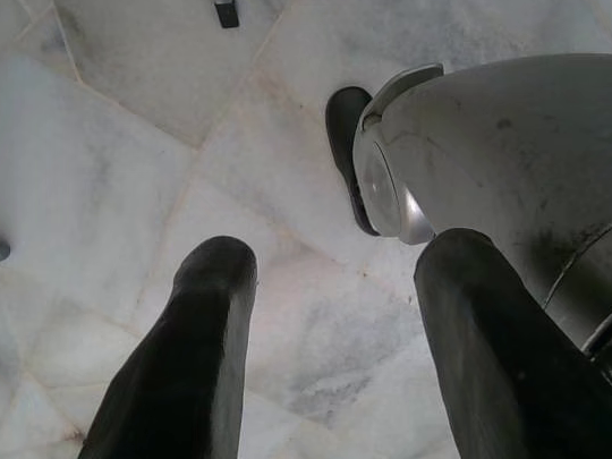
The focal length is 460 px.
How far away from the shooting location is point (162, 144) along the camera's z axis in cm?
56.7

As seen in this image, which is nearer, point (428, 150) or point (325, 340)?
point (428, 150)

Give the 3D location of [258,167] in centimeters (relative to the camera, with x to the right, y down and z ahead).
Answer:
(-5.9, -7.8, 57.4)

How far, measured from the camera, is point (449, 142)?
16.2 centimetres

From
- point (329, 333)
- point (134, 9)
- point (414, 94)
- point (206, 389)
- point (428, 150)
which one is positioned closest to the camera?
point (206, 389)

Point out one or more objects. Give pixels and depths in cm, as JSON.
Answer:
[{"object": "marble floor", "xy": [84, 173], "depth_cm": 57.4}]

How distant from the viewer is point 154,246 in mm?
599

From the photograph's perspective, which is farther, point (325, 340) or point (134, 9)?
point (325, 340)

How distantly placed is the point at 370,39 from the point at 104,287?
46.8 cm

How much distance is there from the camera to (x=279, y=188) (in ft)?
1.903

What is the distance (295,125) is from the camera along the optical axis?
0.561 metres

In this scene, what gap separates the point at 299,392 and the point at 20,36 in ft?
1.905

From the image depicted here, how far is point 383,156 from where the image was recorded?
11.41 inches

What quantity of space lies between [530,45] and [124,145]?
0.507m

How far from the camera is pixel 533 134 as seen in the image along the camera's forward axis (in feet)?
0.424

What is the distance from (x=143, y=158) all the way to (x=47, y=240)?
0.578ft

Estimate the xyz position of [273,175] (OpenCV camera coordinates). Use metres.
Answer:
(-0.041, -0.068, 0.576)

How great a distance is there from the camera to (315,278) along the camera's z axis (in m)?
0.608
